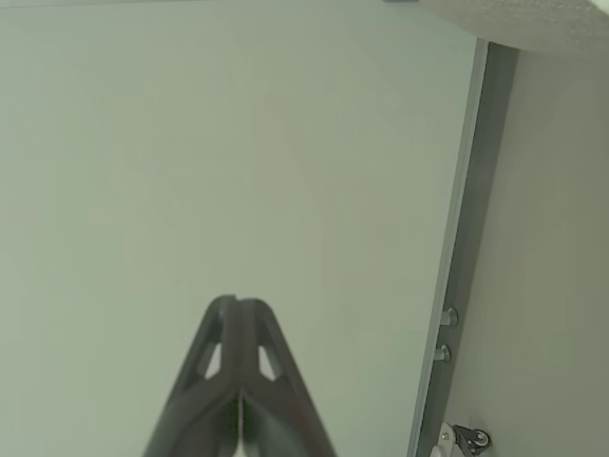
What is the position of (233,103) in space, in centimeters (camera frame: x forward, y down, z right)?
(79.4, -18.8, -10.8)

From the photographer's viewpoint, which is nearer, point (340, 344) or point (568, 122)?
point (568, 122)

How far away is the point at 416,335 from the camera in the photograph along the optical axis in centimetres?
102.6

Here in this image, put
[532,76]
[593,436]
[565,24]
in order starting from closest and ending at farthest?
[565,24], [593,436], [532,76]

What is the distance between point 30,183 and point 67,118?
12.1cm

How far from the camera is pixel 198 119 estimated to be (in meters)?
0.79

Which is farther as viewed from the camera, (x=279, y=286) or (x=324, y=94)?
(x=279, y=286)

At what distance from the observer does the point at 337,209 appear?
894mm

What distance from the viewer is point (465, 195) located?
0.98m

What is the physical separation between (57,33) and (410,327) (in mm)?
781

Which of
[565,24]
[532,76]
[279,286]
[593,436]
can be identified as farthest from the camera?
[279,286]

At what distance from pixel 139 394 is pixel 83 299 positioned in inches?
9.05

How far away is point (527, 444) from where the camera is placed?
873 mm

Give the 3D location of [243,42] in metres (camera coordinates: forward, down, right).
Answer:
(0.766, -0.268, -0.090)

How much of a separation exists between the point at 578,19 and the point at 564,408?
67.1 centimetres

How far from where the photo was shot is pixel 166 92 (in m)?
0.77

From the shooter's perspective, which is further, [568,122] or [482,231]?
[482,231]

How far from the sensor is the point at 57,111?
2.432 feet

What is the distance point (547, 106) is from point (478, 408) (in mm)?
555

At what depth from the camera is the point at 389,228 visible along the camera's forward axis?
0.93 meters

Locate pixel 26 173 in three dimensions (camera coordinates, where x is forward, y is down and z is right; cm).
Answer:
(76.1, -8.8, -43.1)

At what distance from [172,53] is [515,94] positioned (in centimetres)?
53.1

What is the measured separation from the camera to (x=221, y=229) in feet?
2.83
